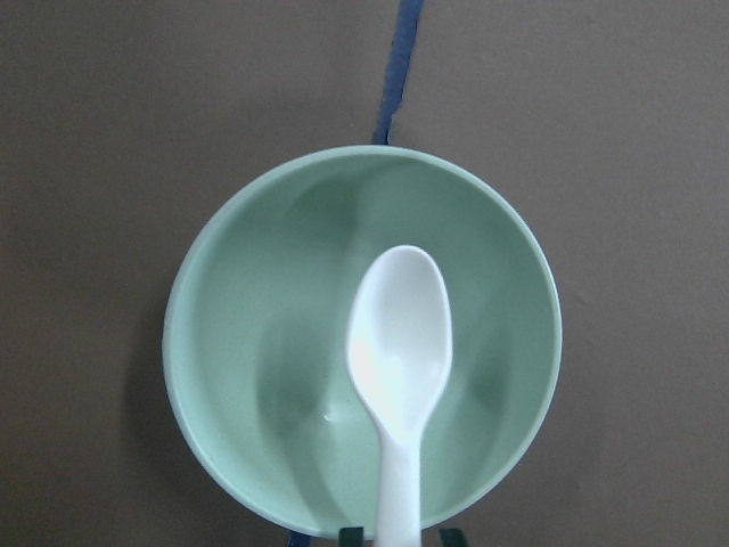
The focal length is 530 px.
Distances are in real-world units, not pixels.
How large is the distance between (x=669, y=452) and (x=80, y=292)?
285 millimetres

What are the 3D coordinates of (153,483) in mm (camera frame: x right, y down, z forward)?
(-92, 90, 230)

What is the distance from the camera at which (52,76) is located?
0.681 feet

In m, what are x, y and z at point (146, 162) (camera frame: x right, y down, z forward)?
(-0.089, -0.047, 0.216)

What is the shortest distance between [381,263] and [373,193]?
3.7 cm

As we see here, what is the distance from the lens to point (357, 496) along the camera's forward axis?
20.0 cm

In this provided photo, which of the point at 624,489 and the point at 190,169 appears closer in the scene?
the point at 190,169

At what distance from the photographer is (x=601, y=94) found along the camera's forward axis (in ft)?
0.785

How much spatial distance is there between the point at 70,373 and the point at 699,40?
31.6 cm

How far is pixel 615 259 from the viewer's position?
249 millimetres

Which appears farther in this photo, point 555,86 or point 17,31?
point 555,86

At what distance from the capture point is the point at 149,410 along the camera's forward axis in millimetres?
226

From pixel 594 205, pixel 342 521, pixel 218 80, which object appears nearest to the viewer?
pixel 342 521

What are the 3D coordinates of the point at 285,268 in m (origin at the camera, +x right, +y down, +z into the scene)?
(-0.032, -0.003, 0.215)

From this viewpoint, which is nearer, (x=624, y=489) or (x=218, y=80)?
(x=218, y=80)

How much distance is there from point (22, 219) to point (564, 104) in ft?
0.769

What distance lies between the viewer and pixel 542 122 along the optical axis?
0.778 ft

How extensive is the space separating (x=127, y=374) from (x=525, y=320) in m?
0.165

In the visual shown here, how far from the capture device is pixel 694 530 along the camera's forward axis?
27.0 cm

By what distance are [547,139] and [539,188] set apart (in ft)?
0.072

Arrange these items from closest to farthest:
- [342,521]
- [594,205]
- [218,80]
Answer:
1. [342,521]
2. [218,80]
3. [594,205]

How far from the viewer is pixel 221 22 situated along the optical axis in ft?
0.703

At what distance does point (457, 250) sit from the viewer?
0.210 m
